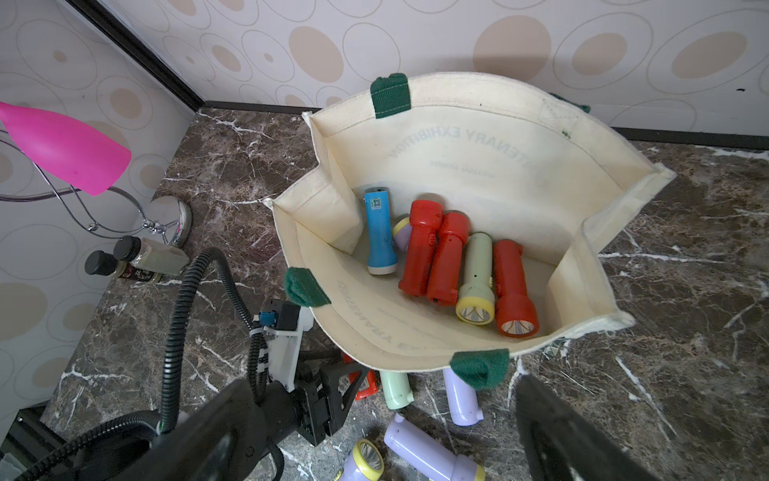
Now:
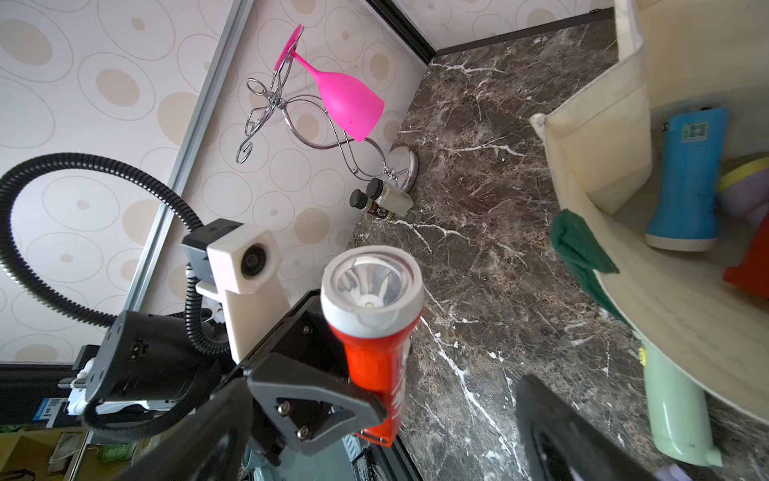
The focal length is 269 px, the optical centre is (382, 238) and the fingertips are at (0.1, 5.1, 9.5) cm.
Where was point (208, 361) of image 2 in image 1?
out of view
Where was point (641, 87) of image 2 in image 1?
[330, 184]
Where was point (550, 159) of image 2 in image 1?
[282, 229]
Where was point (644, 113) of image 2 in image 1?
[342, 195]
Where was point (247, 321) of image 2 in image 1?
out of view
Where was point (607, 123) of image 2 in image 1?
[319, 203]
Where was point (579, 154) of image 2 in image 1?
[309, 221]
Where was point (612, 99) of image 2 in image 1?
[315, 190]
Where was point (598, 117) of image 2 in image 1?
[311, 200]
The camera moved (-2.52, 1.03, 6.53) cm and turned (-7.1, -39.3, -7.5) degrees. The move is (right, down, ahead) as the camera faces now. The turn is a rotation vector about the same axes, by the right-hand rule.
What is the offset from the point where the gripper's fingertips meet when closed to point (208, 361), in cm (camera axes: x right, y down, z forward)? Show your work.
In image 1: out of view, so can't triangulate
Depth: about 20.9 cm
Right of the camera: about -13.5 cm
Down from the camera: about 8.9 cm
From the fingertips = (right, down, depth) - fingertips = (-13.5, 8.9, 20.9) - (0.1, 5.1, 9.5) = (-13.6, 3.8, 11.4) cm
Would the fingertips close on that exact spot? no
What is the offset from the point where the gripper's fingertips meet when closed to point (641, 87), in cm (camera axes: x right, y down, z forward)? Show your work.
In image 1: (330, 184)
Lens distortion: small
Without the rotation = (330, 184) rotated by (7.1, 39.3, 7.5) degrees = (541, 144)
Parallax in x = 541 - 641 = -100 px
Pixels from centre = 541 - 382 = 159 px
Depth = (focal length * move right - pixels from centre * move ahead) / parallax = (269 * (-2.52) - 159 * 6.53) / (-100) = (-677.88 - 1038.27) / (-100) = -1716.15 / (-100) = 17.2 cm
Right of the camera: about 16.5 cm
Down from the camera: about -9.0 cm
From the fingertips = (right, down, depth) - fingertips = (16.5, -9.0, 17.2) - (0.1, 5.1, 9.5) = (16.4, -14.1, 7.7) cm
Would the fingertips close on that exact spot? no
